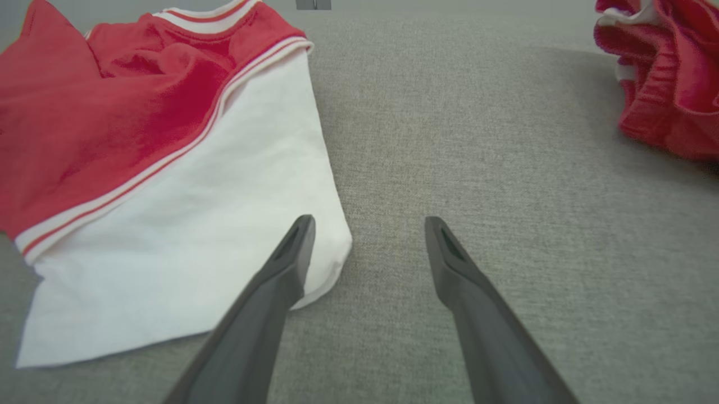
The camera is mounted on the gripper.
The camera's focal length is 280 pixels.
How far does the camera sit from the surface at (632, 113)?
(a) 22.1 inches
(b) 10.8 inches
(c) 5.3 inches
c
Distance from the surface at (87, 187) to the surface at (538, 198)?
(a) 8.4 inches
(b) 4.4 inches
a
Camera-to-surface at (538, 198) range?
(a) 5.1 inches
(b) 2.5 inches
a
By how much does the camera's distance to the surface at (343, 169) exceed its distance to the surface at (438, 221)?
(a) 1.8 inches
(b) 2.5 inches
(c) 1.2 inches
a
